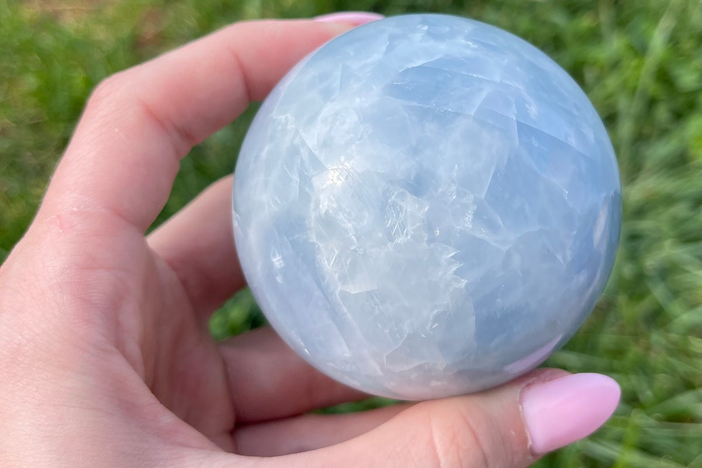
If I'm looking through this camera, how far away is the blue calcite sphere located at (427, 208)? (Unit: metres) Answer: That's 0.197 m.
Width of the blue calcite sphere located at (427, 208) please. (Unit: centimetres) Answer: Close to 6.8 cm.
